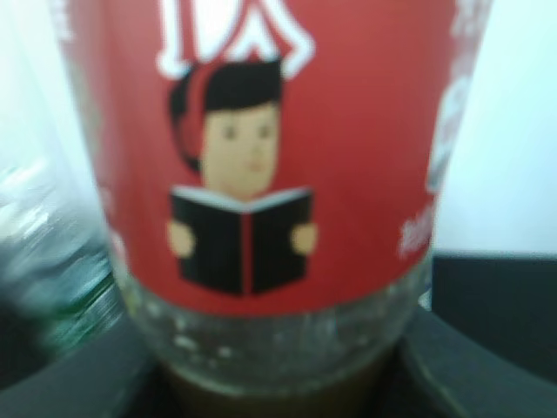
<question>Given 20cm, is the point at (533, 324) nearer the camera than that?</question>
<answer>No</answer>
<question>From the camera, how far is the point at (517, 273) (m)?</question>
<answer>About 0.450m from the camera.</answer>
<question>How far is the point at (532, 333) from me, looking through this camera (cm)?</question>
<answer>I'd say 38.1cm.</answer>
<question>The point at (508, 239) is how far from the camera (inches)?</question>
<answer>Somewhere near 20.1in.</answer>
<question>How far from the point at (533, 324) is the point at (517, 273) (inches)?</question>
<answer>roughly 2.9in</answer>
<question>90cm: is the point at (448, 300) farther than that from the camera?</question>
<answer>No</answer>
